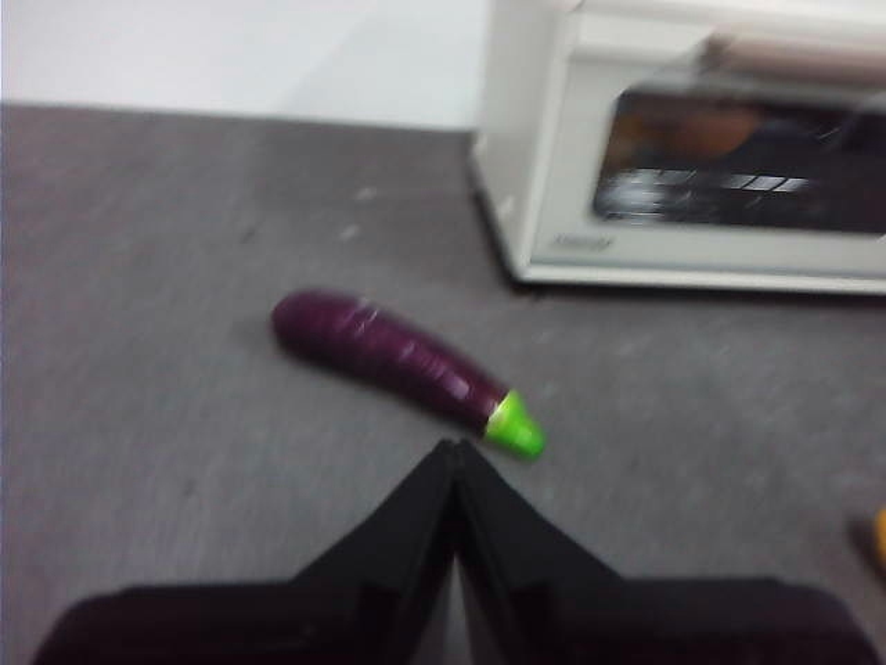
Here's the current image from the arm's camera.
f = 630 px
the eggplant at 339,331_width (metres): 0.035
measured depth of the eggplant at 339,331 (metres): 0.343
the eggplant at 339,331 long side (metres): 0.157
